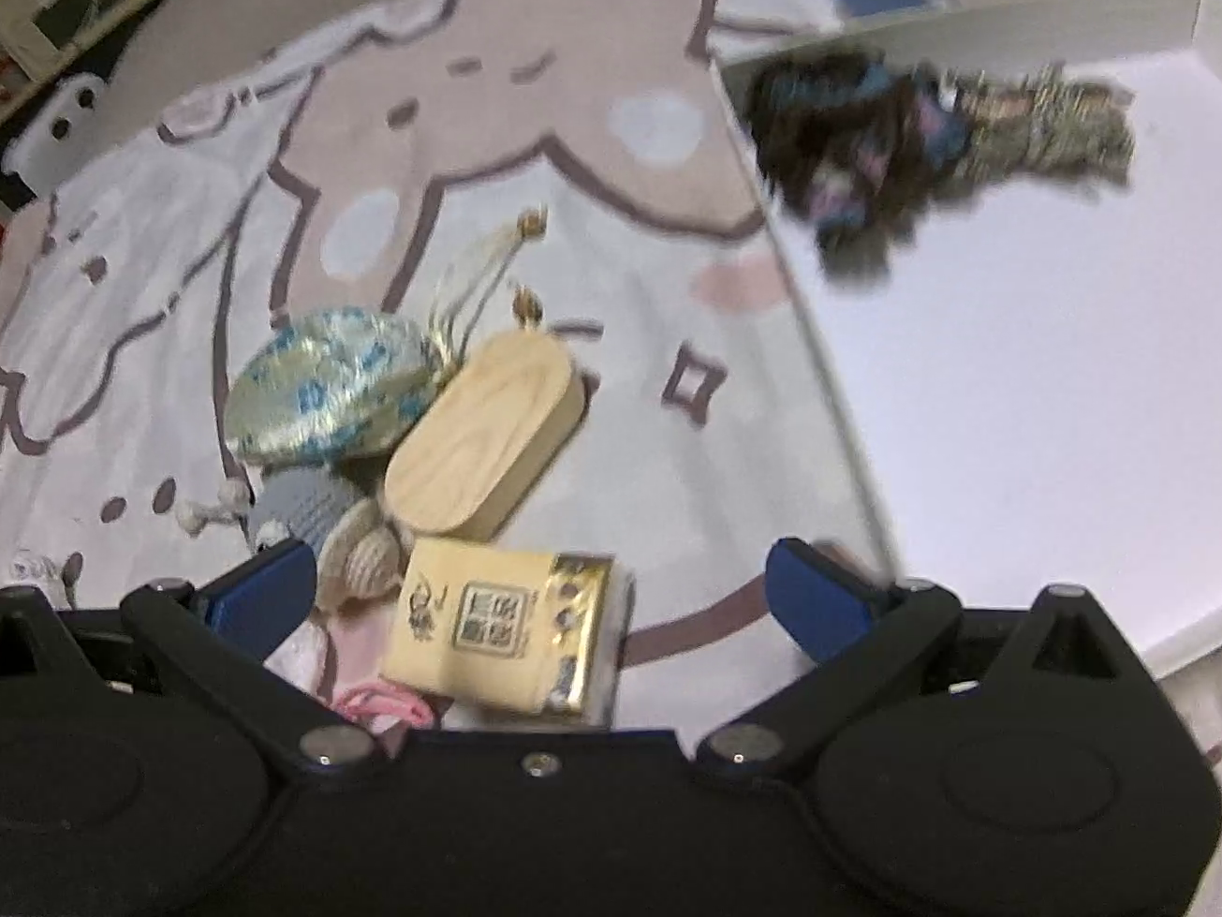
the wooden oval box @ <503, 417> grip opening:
49 mm.
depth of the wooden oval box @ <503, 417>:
259 mm.
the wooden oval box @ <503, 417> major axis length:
89 mm.
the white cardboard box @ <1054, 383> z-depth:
202 mm.
